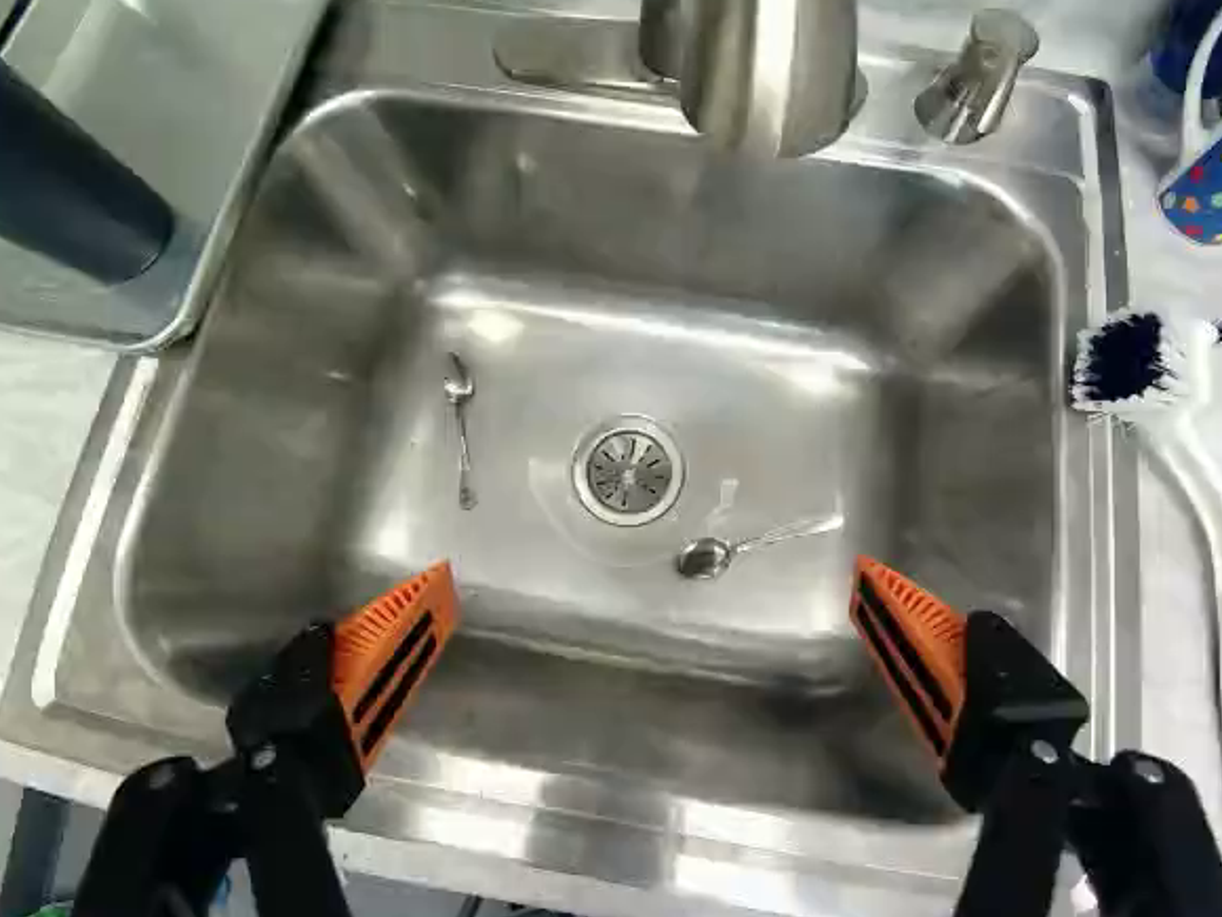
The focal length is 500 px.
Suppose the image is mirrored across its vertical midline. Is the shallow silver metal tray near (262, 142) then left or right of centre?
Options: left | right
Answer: right
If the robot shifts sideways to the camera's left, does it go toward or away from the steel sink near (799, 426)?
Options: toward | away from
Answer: away from
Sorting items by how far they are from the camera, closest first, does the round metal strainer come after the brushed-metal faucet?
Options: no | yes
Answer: yes
